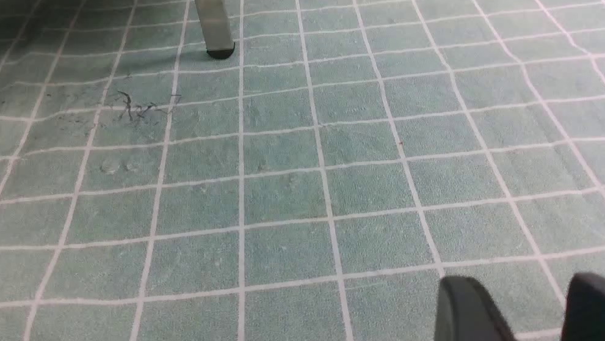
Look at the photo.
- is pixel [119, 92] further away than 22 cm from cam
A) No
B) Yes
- B
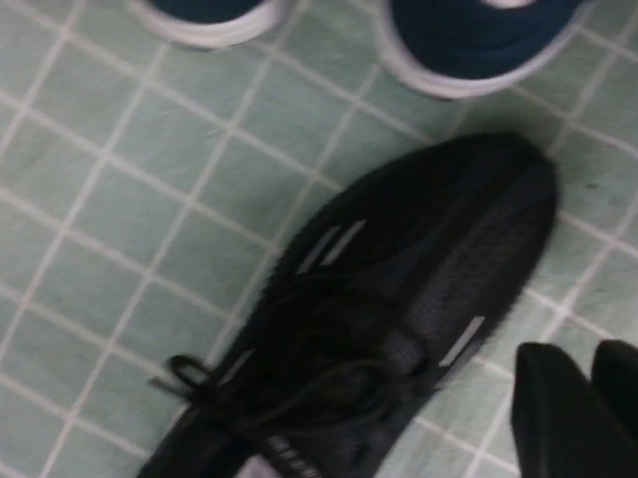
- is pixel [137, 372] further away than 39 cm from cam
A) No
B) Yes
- A
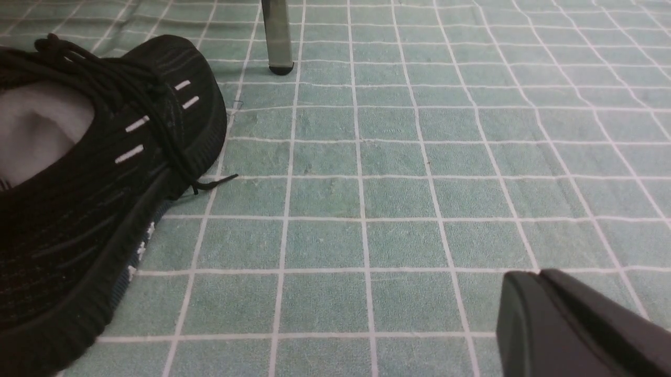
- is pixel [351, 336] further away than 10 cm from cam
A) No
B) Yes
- B
